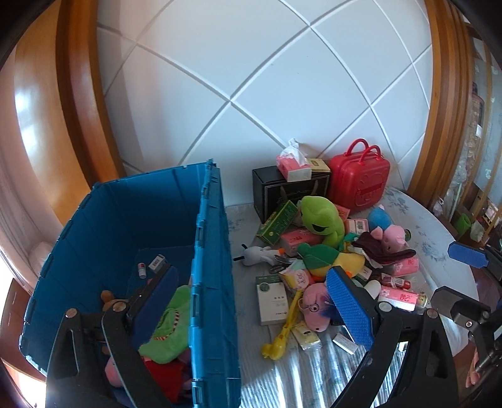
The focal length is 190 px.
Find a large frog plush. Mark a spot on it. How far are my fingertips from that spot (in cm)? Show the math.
Where the fingertips would meet: at (249, 262), depth ≈ 13.1 cm
Large frog plush: at (321, 218), depth ≈ 50.0 cm
Ahead = object depth - fingertip depth = 50.0 - 13.1 = 36.9 cm
Right of the fingertips ≈ 19.4 cm
Down from the fingertips ≈ -1.8 cm
Distance = √(ahead² + right² + down²) = √(36.9² + 19.4² + (-1.8)²) = 41.7 cm
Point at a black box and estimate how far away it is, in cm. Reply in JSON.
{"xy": [272, 190], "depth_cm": 64.3}
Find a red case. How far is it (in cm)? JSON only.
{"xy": [360, 174], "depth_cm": 60.1}
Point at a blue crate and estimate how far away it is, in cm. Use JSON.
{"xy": [169, 213], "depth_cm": 57.7}
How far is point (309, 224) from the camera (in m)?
0.54
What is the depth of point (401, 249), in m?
0.49
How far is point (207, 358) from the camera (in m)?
0.15
